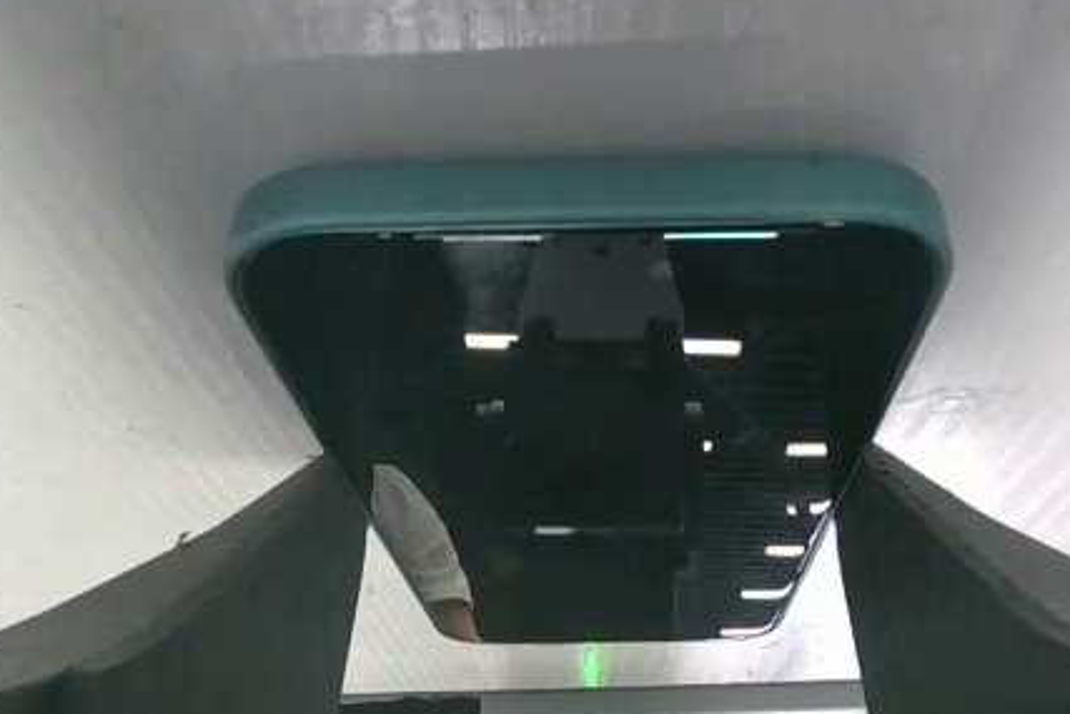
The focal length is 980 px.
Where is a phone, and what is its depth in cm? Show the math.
Pixel: (582, 407)
Edge pixels: (299, 403), (895, 393)
Size in the image = √((895 − 299)² + (403 − 393)²) = 596 px
Physical size ≈ 7.2 cm
Distance from the camera = focal length × physical size / size in the image = 980 × 7.2 / 596 = 11.8 cm
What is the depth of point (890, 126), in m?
0.092
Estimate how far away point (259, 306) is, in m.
0.103
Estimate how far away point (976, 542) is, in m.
0.100
